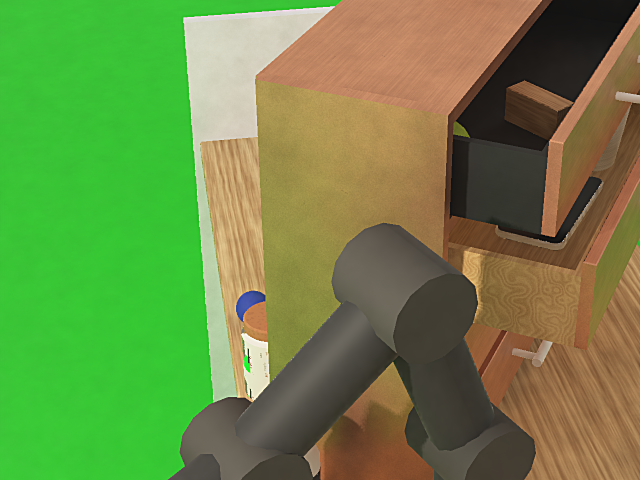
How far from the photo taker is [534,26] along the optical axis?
149.4 centimetres

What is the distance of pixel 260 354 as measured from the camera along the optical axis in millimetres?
1427

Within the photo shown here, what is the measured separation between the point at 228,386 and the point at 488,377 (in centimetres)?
96.9

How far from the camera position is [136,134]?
11.490ft

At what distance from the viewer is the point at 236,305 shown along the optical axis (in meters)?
1.589

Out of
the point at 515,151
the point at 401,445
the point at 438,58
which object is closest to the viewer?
the point at 515,151

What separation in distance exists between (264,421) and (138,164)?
2362 millimetres

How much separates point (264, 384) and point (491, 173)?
44.9 cm

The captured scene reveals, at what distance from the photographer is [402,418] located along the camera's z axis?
49.89 inches

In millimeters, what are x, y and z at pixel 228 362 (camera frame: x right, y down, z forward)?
(-157, 210, 2239)

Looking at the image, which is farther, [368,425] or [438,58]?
[368,425]

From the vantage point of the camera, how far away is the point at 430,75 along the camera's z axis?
3.746ft

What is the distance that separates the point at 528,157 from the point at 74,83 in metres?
2.852

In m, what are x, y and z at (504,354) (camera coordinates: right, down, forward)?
(0.199, 0.123, 1.410)

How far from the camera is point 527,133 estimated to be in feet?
4.181

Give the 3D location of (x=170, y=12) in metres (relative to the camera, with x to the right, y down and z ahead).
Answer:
(-0.481, -0.732, 4.212)

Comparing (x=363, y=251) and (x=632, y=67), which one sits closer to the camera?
(x=363, y=251)

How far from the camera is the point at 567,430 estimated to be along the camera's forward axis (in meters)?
1.427

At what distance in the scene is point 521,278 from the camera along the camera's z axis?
1155mm

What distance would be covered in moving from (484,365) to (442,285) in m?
0.382

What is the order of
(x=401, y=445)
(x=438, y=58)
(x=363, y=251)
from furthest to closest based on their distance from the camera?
(x=401, y=445) → (x=438, y=58) → (x=363, y=251)

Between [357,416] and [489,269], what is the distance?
22.6 cm
